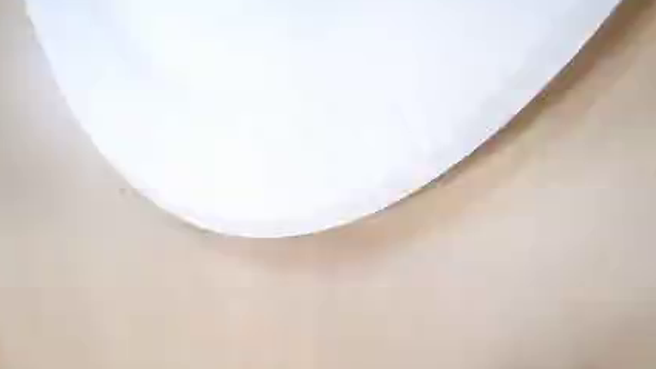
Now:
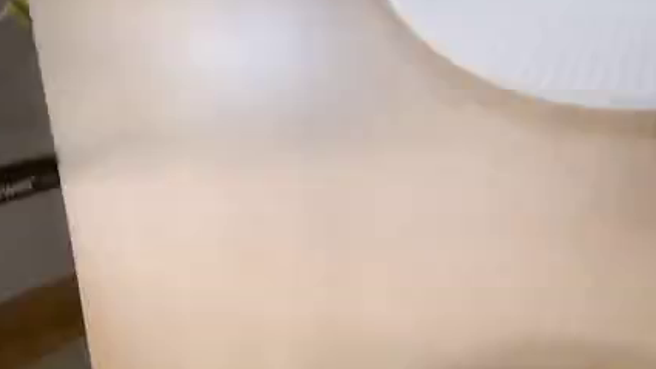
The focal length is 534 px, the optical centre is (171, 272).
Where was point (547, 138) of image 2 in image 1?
[162, 262]
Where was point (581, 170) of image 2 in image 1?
[186, 299]
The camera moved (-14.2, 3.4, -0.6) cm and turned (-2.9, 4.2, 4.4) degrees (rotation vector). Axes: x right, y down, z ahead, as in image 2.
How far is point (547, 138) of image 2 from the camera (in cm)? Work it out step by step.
Same point in image 1: (162, 262)
Lens distortion: small
Corrected for the turn = (162, 262) rotated by (2.9, -4.2, -4.4) degrees = (121, 237)
Disparity in x = 121 - 547 = -426 px
Pixels from centre = 121 - 171 = -50 px
Depth = (focal length * move right - pixels from centre * move ahead) / disparity = (534 * (-14.2) - (-50) * (-0.6)) / (-426) = (-7582.8 - 30) / (-426) = -7612.8 / (-426) = 17.9 cm
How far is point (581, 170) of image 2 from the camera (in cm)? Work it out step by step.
Same point in image 1: (186, 299)
Lens distortion: small
Corrected for the turn = (186, 299) rotated by (2.9, -4.2, -4.4) degrees = (148, 272)
Disparity in x = 148 - 581 = -433 px
Pixels from centre = 148 - 171 = -23 px
Depth = (focal length * move right - pixels from centre * move ahead) / disparity = (534 * (-14.2) - (-23) * (-0.6)) / (-433) = (-7582.8 - 13.8) / (-433) = -7596.6 / (-433) = 17.5 cm
